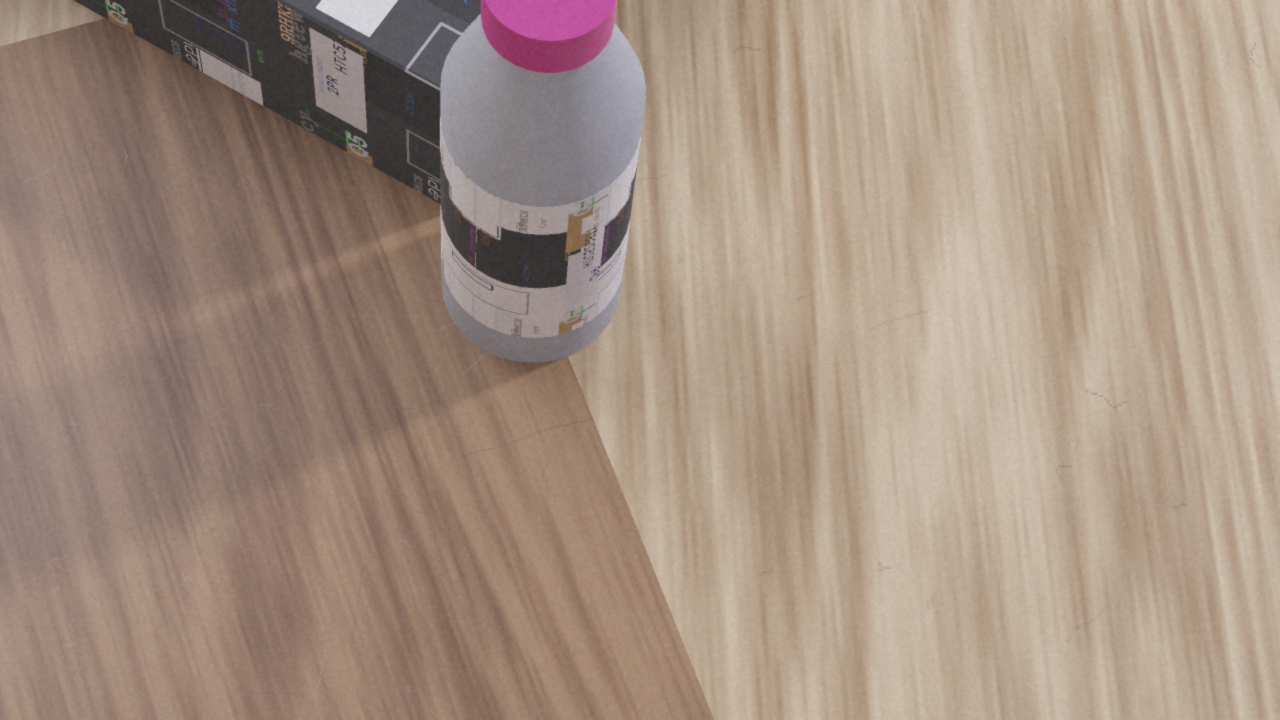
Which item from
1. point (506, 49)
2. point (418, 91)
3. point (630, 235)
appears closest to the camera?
point (506, 49)

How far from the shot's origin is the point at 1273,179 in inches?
28.13

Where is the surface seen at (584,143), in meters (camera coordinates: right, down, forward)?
(-0.013, -0.050, 0.582)

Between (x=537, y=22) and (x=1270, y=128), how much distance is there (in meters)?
0.263

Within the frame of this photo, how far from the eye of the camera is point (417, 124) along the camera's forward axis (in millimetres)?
661

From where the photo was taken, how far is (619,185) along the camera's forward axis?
0.607m

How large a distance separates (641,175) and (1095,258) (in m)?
0.127

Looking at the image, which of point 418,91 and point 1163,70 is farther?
point 1163,70

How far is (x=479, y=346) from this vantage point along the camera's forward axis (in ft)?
2.211

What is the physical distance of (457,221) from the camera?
625 millimetres

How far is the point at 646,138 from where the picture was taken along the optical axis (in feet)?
2.318

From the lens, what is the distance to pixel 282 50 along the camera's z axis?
2.191 ft

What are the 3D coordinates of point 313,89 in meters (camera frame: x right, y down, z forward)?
(-0.087, -0.072, 0.677)

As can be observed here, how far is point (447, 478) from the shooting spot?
2.157ft

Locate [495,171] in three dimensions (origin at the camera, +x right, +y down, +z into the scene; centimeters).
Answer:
(-3.3, -4.4, 58.8)

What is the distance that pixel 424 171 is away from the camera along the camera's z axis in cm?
68.1

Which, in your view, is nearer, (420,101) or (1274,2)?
(420,101)

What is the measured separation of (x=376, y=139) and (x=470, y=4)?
5.2 cm

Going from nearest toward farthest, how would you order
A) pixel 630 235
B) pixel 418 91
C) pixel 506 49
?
pixel 506 49 < pixel 418 91 < pixel 630 235

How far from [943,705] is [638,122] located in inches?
6.63

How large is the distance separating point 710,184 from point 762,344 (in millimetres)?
51

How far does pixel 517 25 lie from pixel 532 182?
4.8 cm
